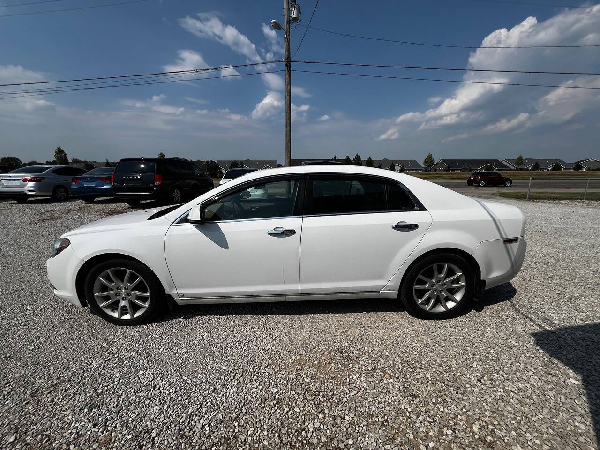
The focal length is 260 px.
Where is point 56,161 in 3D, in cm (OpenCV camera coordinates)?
(-5072, -1335, 5372)

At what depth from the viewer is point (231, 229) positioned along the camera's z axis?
2506 millimetres

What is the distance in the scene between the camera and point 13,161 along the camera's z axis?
62.9 meters

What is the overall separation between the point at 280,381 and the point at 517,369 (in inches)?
74.3

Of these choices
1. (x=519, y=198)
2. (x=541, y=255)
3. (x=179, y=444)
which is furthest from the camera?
(x=519, y=198)

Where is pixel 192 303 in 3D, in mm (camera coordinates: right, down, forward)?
(-1117, 811, 2674)

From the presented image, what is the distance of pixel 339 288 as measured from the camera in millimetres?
2639

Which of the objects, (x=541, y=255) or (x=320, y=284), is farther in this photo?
(x=541, y=255)

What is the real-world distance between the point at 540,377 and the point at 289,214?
7.86 feet

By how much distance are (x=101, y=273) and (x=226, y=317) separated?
1333 millimetres

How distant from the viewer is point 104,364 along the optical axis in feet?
7.21

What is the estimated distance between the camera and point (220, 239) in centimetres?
251

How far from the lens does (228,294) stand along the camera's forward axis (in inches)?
103

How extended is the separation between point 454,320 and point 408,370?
102 cm

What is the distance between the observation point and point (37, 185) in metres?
9.98

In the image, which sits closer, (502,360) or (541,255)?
(502,360)

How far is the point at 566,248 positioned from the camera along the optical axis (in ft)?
16.1

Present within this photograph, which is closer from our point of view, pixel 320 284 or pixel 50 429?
pixel 50 429

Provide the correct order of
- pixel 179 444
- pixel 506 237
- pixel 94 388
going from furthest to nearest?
pixel 506 237 → pixel 94 388 → pixel 179 444

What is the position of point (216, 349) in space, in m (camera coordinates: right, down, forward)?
(-0.76, 1.14, 2.36)

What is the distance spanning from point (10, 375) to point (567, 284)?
611 centimetres

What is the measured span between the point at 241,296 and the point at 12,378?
6.09ft

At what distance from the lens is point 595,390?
1831mm
